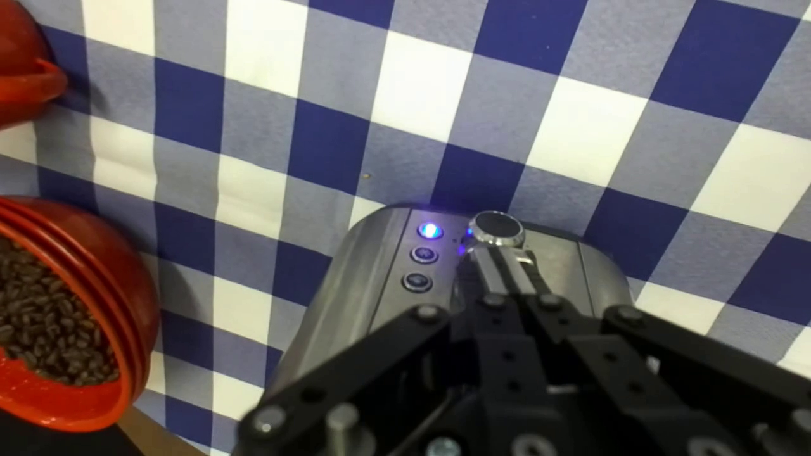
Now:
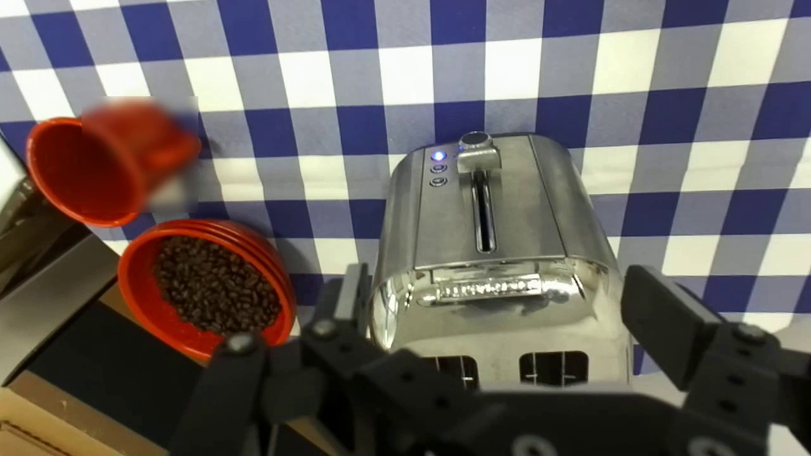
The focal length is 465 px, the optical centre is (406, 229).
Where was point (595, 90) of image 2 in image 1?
[697, 205]
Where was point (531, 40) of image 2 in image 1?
[631, 98]
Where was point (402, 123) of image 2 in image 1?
[390, 156]
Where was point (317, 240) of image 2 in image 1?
[217, 280]
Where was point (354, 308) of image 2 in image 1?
on the gripper
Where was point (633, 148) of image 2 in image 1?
[717, 306]
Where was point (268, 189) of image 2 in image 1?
[163, 186]
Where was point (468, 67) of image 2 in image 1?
[518, 107]
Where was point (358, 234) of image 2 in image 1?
[279, 292]
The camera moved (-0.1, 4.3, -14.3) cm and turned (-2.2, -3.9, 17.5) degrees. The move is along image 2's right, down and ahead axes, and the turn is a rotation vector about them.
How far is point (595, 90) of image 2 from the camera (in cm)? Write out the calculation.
In image 1: (697, 205)
Lens distortion: small
Without the rotation = (697, 205) rotated by (2.2, 3.9, -17.5) degrees = (720, 90)
Shift in x = 720 - 595 = 125 px
Pixels from centre = 720 - 406 = 314 px
Depth = (focal length × move right - pixels from centre × move ahead) / shift = (465 × (-0.1) - 314 × (-14.3)) / 125 = (-46.5 - (-4490.2)) / 125 = 4443.7 / 125 = 35.5 cm
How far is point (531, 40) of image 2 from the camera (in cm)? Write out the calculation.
In image 1: (631, 98)
Lens distortion: small
Without the rotation = (631, 98) rotated by (2.2, 3.9, -17.5) degrees = (619, 4)
Shift in x = 619 - 531 = 88 px
Pixels from centre = 619 - 406 = 213 px
Depth = (focal length × move right - pixels from centre × move ahead) / shift = (465 × (-0.1) - 213 × (-14.3)) / 88 = (-46.5 - (-3045.9)) / 88 = 2999.4 / 88 = 34.1 cm
